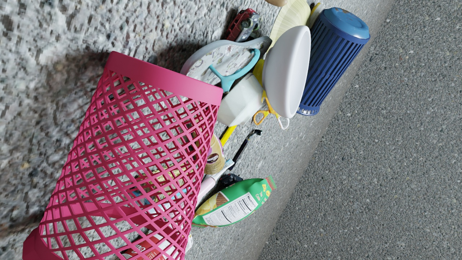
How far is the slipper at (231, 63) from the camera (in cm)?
54.1
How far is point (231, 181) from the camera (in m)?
0.934
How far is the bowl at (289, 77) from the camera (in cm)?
64.7
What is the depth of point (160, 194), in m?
0.561
